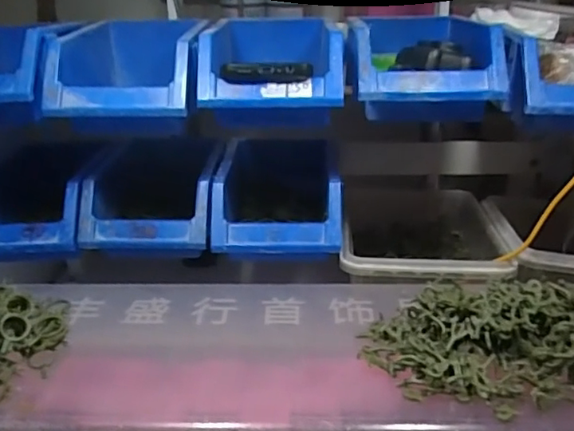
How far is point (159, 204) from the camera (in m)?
0.535
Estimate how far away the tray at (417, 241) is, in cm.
59.6
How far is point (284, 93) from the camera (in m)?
0.480
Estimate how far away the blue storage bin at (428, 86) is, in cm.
51.3
